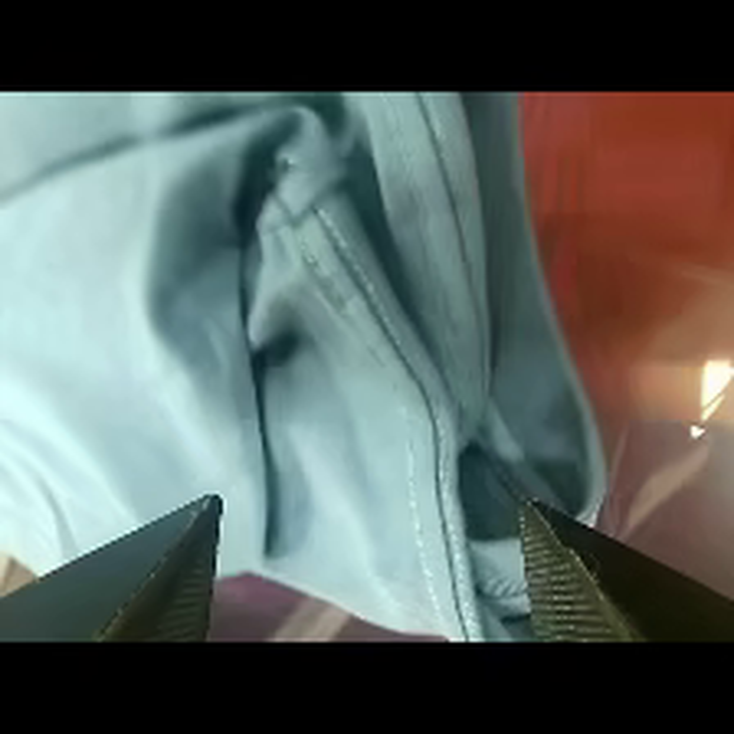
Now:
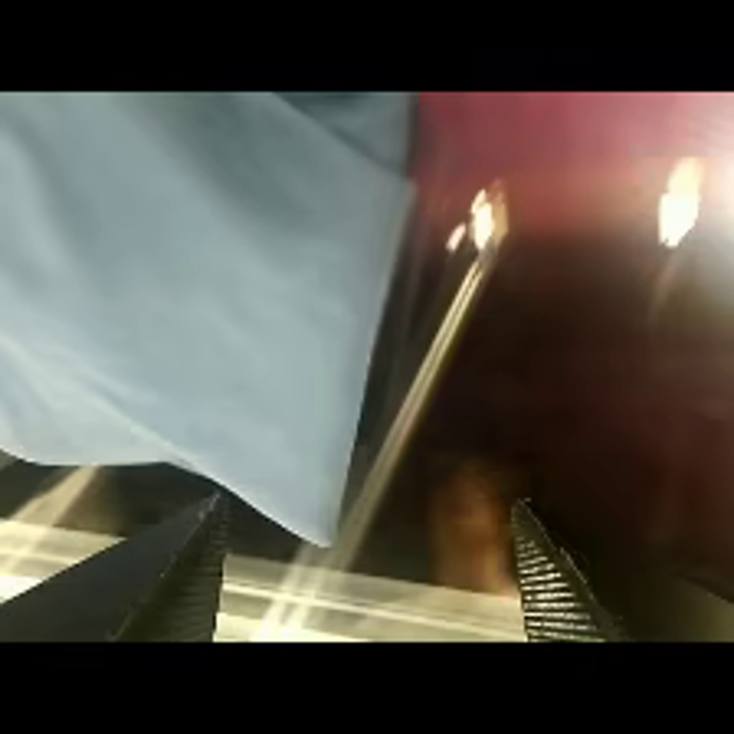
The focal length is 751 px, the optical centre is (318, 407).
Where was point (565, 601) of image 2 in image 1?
on the gripper
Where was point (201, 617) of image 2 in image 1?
on the gripper
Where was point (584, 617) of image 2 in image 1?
on the gripper
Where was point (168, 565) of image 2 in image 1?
on the gripper
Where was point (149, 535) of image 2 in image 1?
on the gripper
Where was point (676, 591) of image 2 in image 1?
on the gripper
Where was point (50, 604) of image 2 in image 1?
on the gripper
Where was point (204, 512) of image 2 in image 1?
on the gripper
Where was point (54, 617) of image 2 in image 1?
on the gripper
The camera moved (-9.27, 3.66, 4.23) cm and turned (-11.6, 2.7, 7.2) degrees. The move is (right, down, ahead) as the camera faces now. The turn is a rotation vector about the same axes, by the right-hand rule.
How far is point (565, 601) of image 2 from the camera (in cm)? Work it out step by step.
Same point in image 1: it moves with the camera, so can't triangulate
Depth ≈ 14.2 cm
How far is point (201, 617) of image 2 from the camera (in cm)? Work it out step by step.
Same point in image 1: it moves with the camera, so can't triangulate
Depth ≈ 15.0 cm
